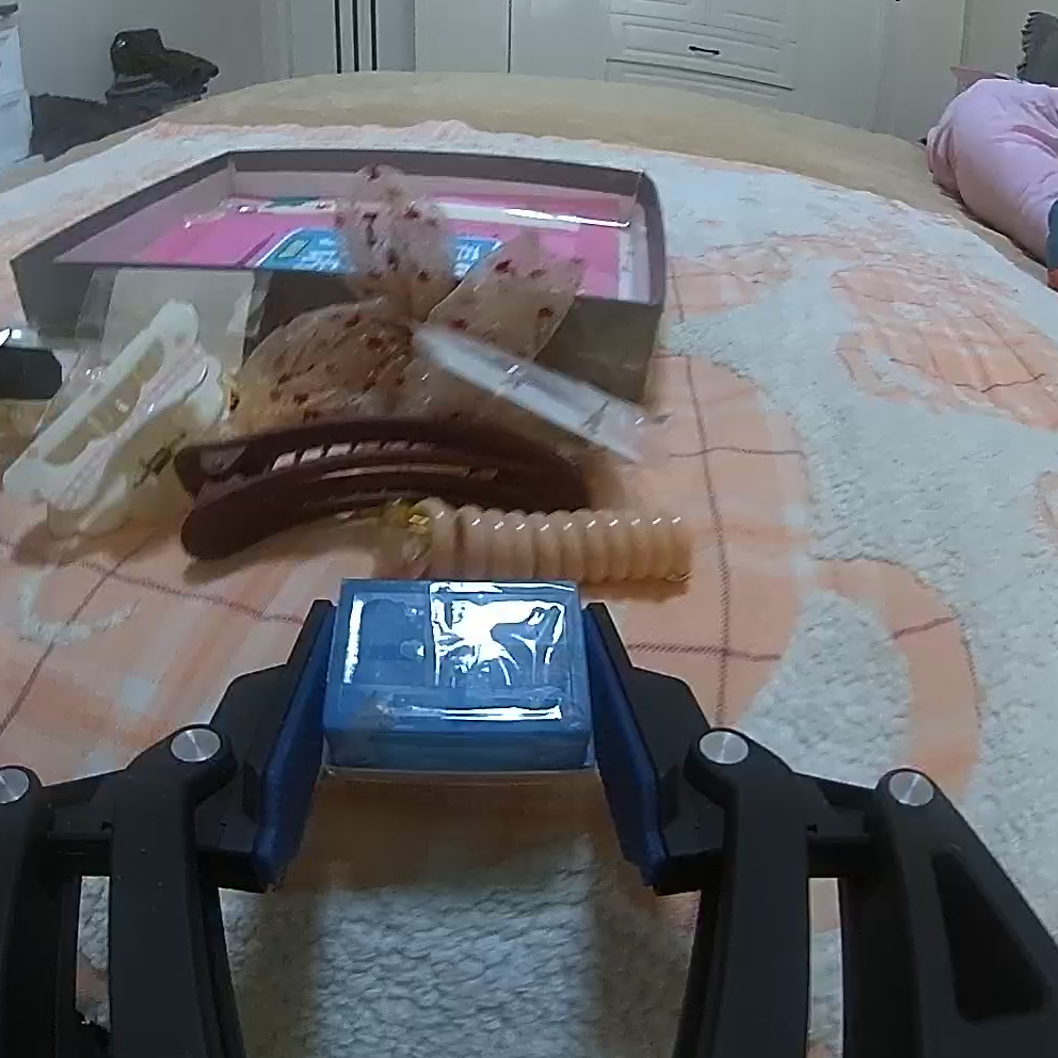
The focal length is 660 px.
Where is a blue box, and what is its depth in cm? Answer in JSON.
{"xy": [455, 666], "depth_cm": 9.7}
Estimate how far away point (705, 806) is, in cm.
6.5
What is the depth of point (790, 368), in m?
0.248
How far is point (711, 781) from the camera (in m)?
0.066
